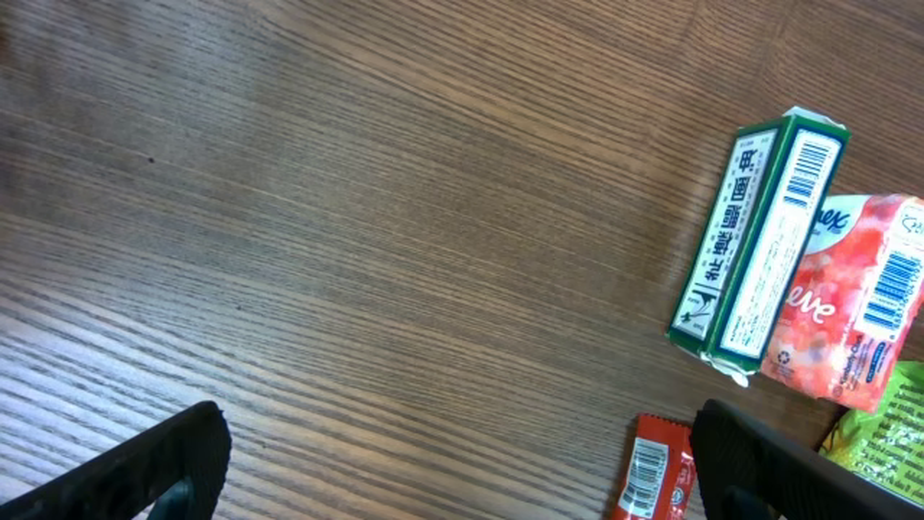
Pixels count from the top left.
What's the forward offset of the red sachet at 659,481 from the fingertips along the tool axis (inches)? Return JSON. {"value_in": 2.8}
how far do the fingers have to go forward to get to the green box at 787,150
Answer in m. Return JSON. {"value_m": 0.097}
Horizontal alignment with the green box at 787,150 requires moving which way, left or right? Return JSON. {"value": "right"}
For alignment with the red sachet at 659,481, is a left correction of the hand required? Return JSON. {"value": false}
